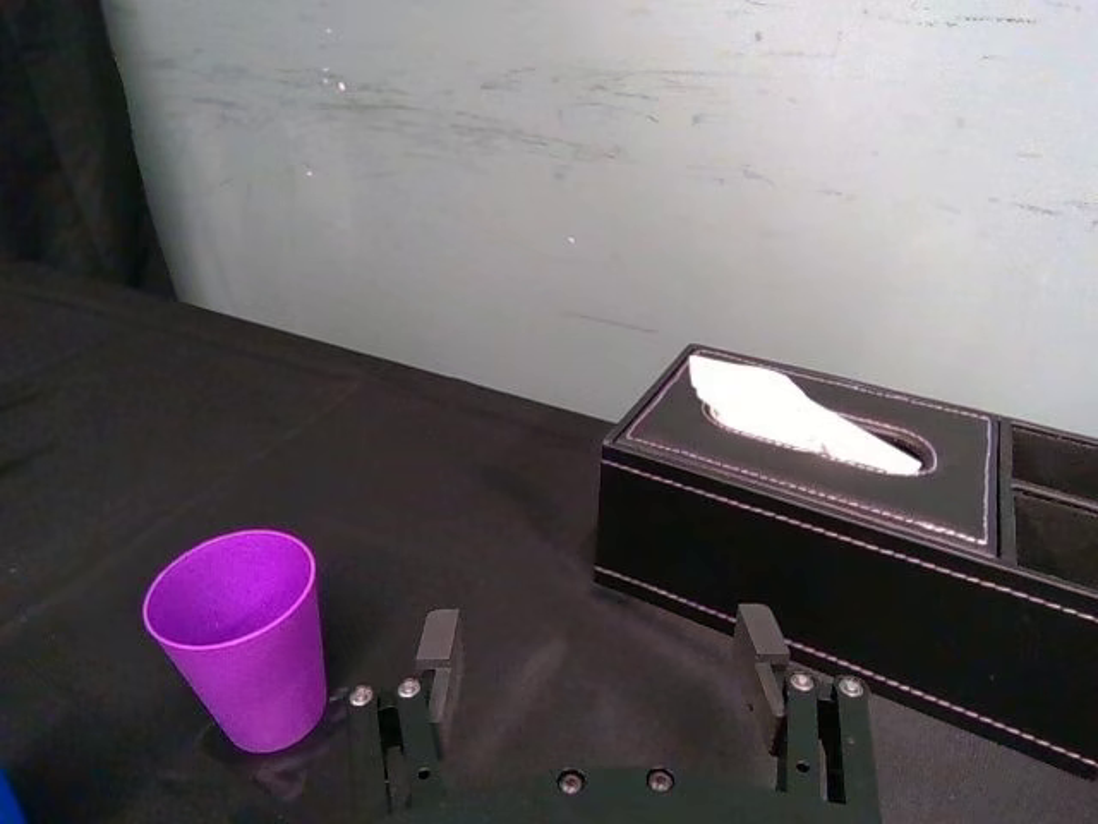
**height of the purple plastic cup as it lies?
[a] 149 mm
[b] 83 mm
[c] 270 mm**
[b]

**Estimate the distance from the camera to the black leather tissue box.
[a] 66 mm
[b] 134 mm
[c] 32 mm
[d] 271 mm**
[d]

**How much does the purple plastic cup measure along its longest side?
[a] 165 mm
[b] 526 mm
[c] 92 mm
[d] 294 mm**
[c]

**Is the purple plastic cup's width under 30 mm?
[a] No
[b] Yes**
[a]

